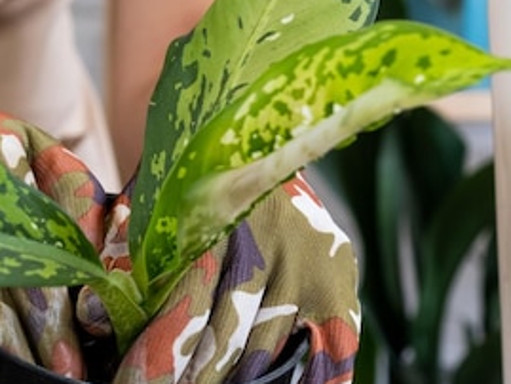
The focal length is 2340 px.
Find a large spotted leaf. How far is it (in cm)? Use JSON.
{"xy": [301, 124], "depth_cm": 83.7}
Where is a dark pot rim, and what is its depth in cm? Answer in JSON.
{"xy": [274, 373], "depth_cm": 93.5}
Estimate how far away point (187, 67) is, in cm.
96.9
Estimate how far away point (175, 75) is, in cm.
97.4
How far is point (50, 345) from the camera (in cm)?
95.7
